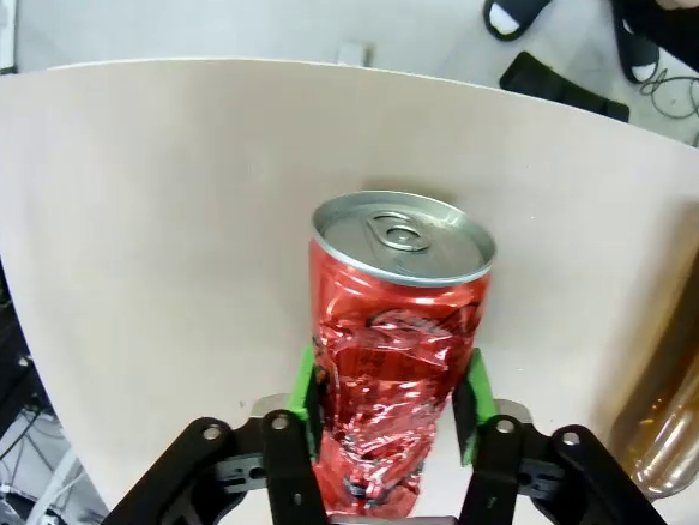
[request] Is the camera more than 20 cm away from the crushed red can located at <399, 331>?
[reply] no
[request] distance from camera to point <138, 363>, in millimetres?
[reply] about 176 mm
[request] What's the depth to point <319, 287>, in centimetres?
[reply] about 11.1 cm
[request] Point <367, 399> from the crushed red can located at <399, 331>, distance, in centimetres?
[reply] about 2.4 cm
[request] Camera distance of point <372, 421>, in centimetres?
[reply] about 11.8 cm
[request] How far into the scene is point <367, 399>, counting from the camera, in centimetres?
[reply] about 11.5 cm
